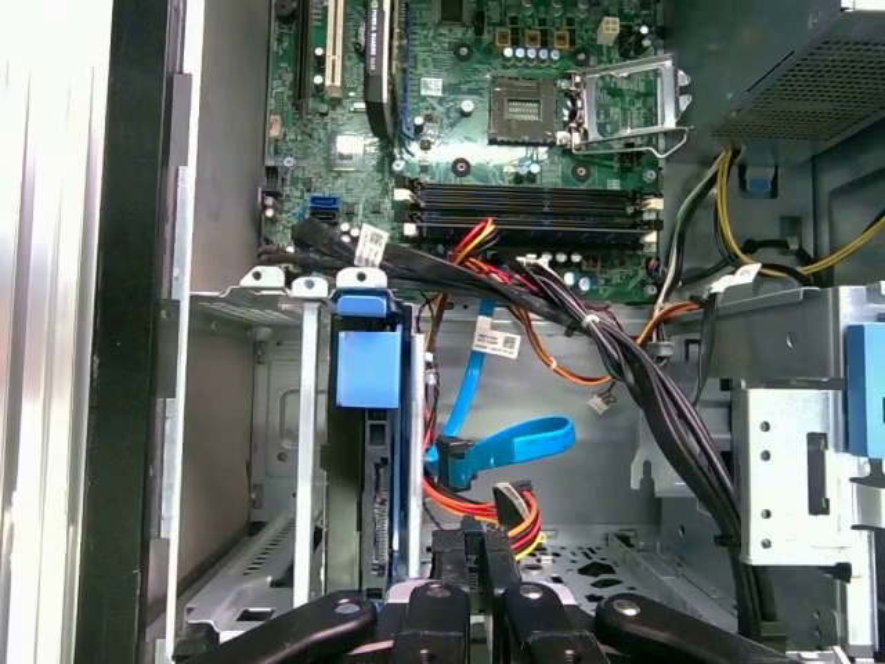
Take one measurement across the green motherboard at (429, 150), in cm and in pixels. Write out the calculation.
Real size ≈ 21.5 cm
Endpoints: (266, 150), (616, 150)
Apparent size = 616 − 266 = 350 px
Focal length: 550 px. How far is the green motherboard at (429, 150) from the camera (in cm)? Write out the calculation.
Distance = focal length × real size / apparent size = 550 × 21.5 / 350 = 33.8 cm
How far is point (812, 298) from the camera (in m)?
0.205
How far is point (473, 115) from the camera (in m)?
0.340
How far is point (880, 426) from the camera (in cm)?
18.1
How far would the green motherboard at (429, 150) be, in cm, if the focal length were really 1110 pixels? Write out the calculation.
Distance = focal length × real size / apparent size = 1110 × 21.5 / 350 = 68.2 cm
